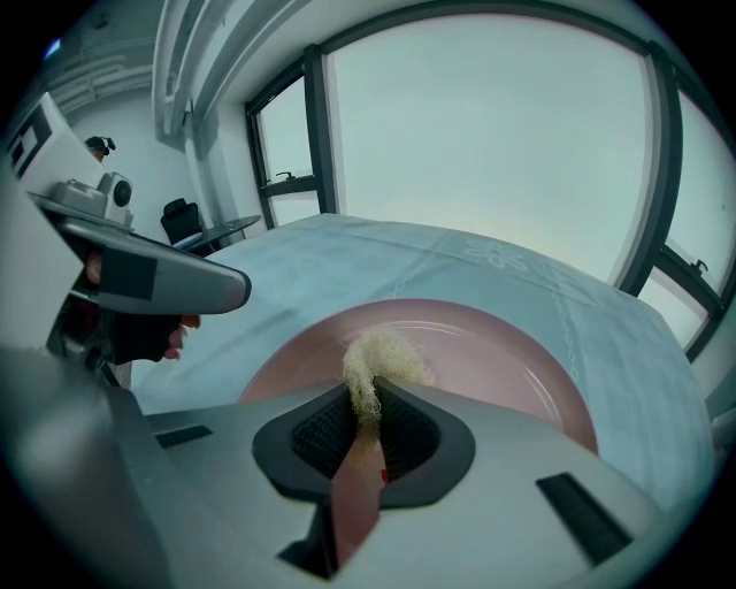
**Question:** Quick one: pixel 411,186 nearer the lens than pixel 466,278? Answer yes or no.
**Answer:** No.

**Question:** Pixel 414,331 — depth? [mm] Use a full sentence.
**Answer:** The camera sees pixel 414,331 at a depth of 167 mm.

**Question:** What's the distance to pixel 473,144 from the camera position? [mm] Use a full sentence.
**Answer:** Measured from the camera, pixel 473,144 is 517 mm away.

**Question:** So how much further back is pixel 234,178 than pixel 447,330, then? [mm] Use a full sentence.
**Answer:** The depth gap between pixel 447,330 and the farther pixel 234,178 is 986 mm.

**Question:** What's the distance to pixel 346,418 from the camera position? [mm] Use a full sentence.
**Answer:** The estimated depth of pixel 346,418 from the camera is 84 mm.

